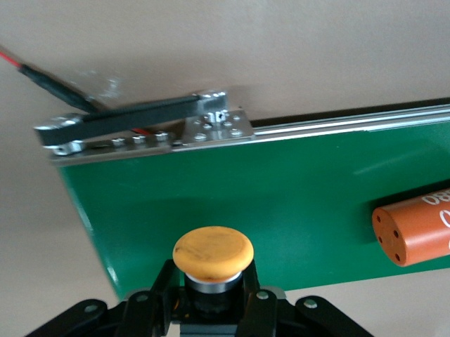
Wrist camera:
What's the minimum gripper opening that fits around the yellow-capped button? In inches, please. 1.5
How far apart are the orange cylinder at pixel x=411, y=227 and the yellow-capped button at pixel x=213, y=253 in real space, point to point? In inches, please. 5.5
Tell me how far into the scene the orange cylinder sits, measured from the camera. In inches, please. 7.2
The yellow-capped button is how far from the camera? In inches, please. 5.1
